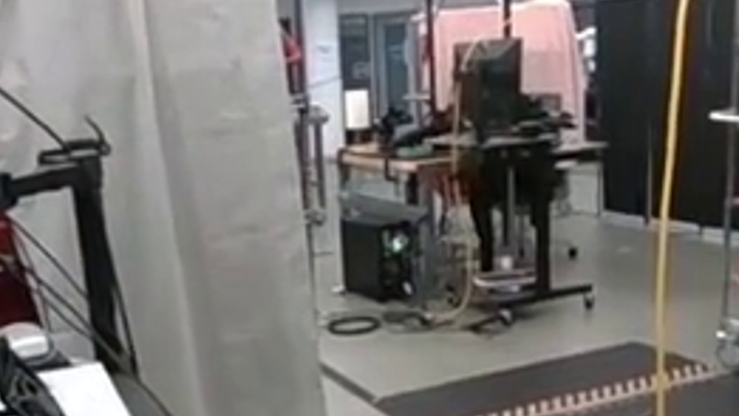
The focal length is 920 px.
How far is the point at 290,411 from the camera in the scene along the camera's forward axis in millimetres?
2639

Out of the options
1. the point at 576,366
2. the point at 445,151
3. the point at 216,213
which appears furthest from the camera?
the point at 445,151

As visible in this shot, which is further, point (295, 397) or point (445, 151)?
point (445, 151)

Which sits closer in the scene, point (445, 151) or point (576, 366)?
point (576, 366)

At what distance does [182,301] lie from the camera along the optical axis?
2373 millimetres

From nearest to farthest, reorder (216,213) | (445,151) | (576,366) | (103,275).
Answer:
(103,275) < (216,213) < (576,366) < (445,151)

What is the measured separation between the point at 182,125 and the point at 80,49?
1.059 feet

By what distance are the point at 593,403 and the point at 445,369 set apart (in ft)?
2.432

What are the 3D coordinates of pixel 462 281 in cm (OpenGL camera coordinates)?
(51.1, -43.3, -536.8)

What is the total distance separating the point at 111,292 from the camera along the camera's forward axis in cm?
151.7

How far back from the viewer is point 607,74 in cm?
641.6

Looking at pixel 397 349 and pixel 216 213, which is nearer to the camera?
pixel 216 213

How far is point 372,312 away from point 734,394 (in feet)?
6.603

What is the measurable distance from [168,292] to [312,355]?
0.516 m

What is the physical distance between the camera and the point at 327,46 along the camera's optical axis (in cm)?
604.6

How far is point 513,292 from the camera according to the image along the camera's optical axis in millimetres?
5235

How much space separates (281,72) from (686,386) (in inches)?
98.72

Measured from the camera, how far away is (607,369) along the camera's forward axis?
4.315 meters

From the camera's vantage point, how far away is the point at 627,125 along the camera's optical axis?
6.341m

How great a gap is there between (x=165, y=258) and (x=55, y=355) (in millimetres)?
872

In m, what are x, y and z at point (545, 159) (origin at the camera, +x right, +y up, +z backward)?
(0.925, 0.242, -5.267)

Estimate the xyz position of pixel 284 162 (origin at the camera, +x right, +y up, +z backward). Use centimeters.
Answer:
(-24.0, 12.0, -254.3)

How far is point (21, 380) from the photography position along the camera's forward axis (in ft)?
1.862
